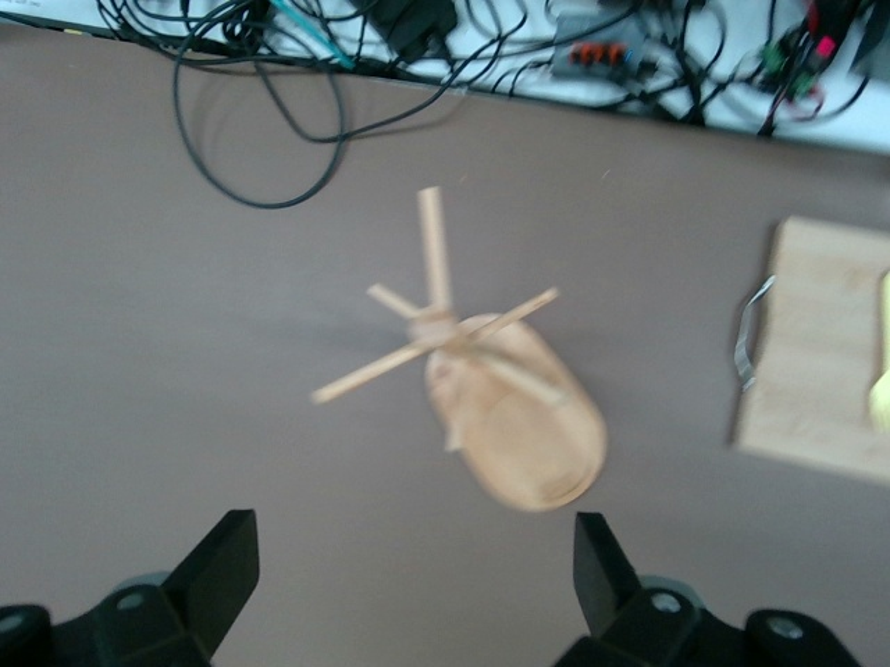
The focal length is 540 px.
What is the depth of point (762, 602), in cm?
53.5
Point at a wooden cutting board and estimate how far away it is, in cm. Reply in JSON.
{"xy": [804, 409], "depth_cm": 53.1}
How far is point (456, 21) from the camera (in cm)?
60.8
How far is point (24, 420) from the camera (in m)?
0.636
